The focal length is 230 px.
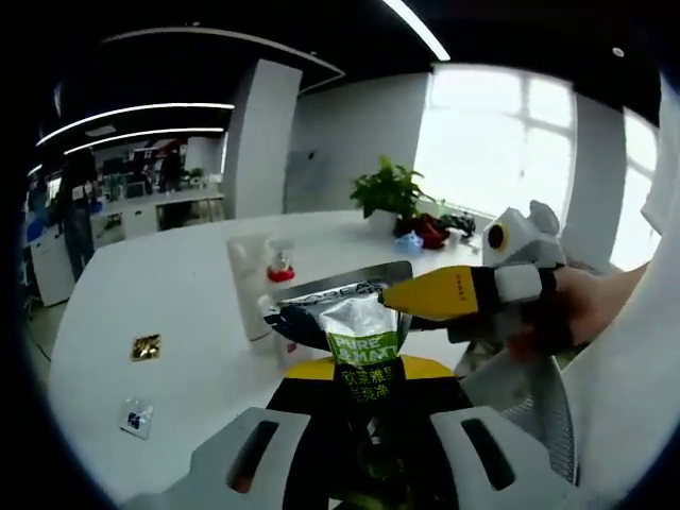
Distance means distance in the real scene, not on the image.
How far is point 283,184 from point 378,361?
306.2 cm

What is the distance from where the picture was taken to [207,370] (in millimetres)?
244

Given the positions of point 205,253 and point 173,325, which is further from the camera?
point 205,253

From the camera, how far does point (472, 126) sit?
178.5 cm

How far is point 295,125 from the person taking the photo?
123.11 inches

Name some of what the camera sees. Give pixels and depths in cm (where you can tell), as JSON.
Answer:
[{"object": "white table", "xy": [159, 308]}, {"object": "small gold packet", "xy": [146, 346]}, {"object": "red-collared bottle", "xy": [281, 267], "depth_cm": 29.8}, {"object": "white tube", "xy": [248, 286], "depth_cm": 26.3}]

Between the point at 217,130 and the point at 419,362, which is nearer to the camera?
the point at 419,362

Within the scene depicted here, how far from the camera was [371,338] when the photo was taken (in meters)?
0.10

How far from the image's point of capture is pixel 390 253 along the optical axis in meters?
0.85

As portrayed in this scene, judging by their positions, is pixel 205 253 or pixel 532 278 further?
pixel 205 253

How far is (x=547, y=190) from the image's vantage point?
1.48 m

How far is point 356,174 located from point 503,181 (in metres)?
1.73

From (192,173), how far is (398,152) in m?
4.23

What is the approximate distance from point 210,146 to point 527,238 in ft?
19.60

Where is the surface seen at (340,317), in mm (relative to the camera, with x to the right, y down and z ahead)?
(-10, 27, 108)

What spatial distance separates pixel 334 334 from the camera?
0.340 ft

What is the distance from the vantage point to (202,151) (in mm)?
3809

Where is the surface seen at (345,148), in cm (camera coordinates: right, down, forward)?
(-20.9, -149.6, 269.2)
